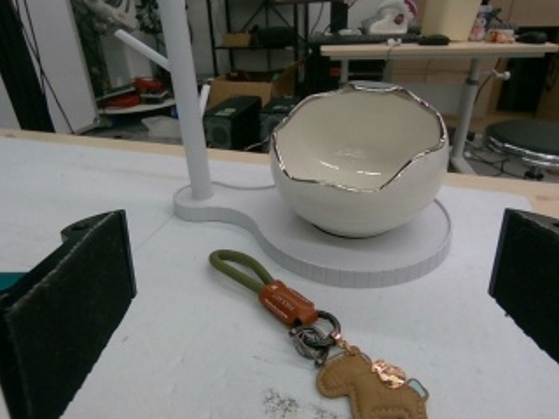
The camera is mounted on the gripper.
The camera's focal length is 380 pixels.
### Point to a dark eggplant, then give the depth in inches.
I don't see the dark eggplant anywhere in the frame.

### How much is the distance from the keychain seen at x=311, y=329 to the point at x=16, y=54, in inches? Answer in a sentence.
Measured in 3D, the distance from the keychain seen at x=311, y=329 to the point at x=16, y=54 is 56.3 inches.

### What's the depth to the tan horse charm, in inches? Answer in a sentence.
Looking through the camera, the tan horse charm is about 8.0 inches away.

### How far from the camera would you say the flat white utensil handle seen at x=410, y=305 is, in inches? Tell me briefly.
This photo doesn't show any flat white utensil handle.

